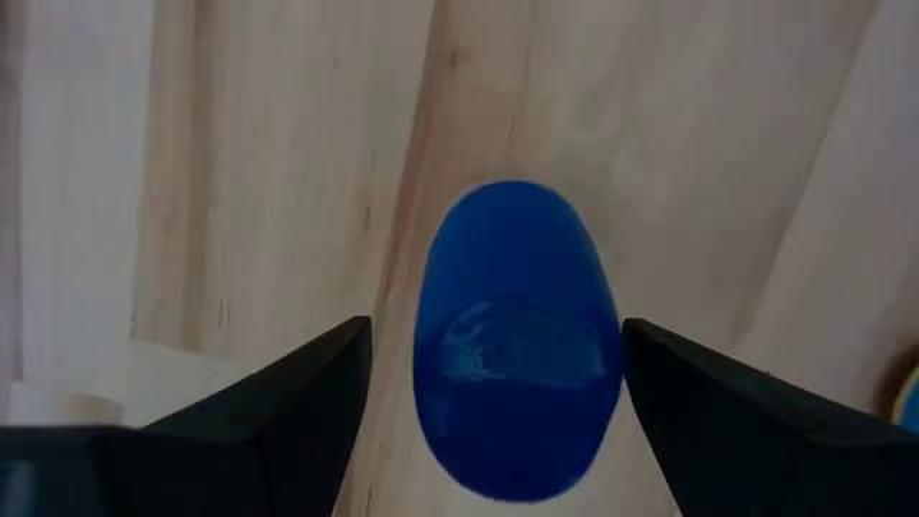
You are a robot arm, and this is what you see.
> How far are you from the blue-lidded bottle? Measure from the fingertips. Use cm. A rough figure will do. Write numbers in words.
Three centimetres.
